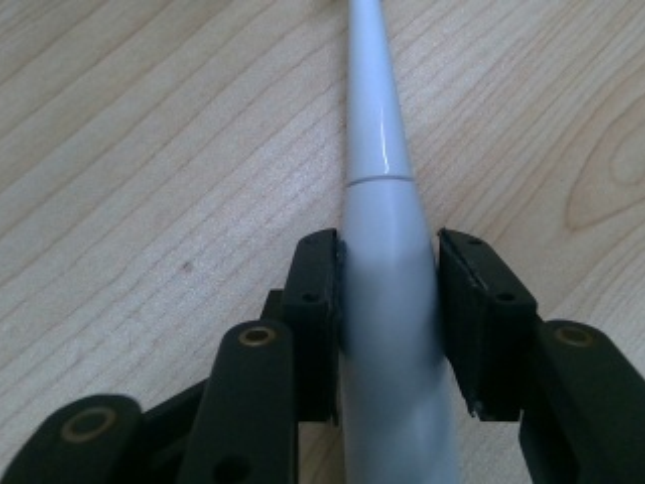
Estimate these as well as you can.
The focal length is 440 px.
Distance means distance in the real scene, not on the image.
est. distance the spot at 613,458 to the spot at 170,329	94 mm.
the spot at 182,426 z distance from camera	68 mm.
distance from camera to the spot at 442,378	86 mm.
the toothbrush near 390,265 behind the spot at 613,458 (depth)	41 mm.
